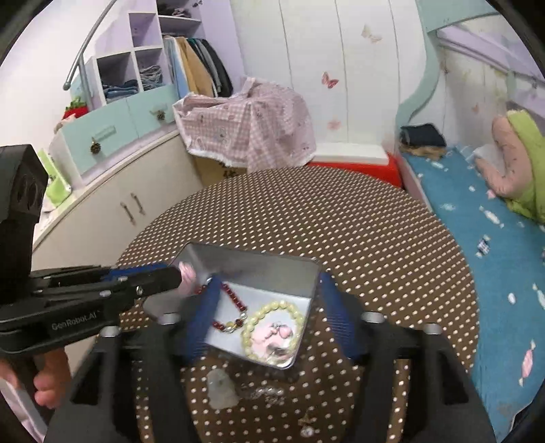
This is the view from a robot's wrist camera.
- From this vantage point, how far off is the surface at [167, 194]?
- 100 centimetres.
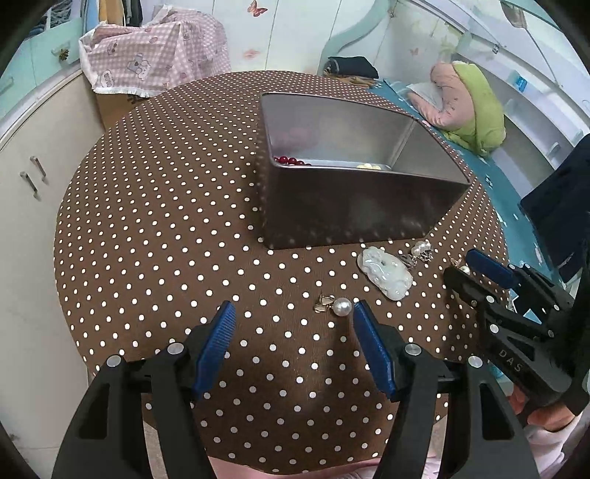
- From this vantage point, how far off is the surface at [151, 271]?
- 13 centimetres.
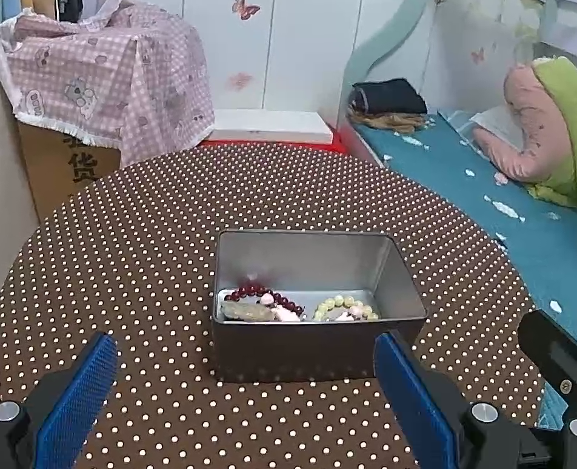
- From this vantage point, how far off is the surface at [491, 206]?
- 116 centimetres.
